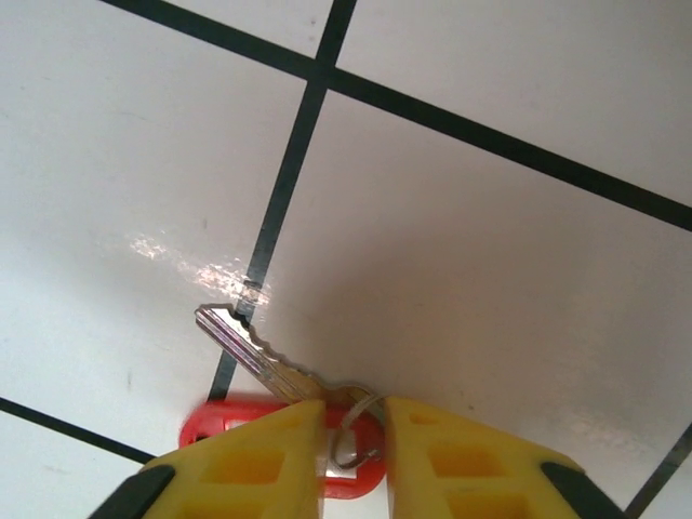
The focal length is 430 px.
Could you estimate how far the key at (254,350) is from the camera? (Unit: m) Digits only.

0.095

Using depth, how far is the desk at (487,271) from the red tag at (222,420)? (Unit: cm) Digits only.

6.8

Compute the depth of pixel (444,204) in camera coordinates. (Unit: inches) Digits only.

3.2

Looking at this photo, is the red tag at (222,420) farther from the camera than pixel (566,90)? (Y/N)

Y

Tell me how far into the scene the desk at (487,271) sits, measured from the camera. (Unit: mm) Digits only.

85

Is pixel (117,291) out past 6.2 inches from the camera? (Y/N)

N

